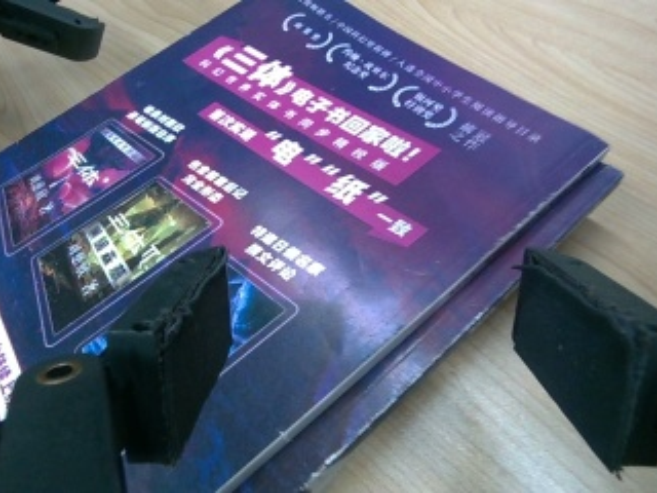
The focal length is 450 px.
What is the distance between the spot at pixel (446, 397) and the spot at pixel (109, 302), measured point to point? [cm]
about 11.8 cm
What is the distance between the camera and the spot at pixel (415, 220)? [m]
about 0.149 m
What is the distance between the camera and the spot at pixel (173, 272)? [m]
about 0.086 m
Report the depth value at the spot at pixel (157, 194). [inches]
about 6.9 in
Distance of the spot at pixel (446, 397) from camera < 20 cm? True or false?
true
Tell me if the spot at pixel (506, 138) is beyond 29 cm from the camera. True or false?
false
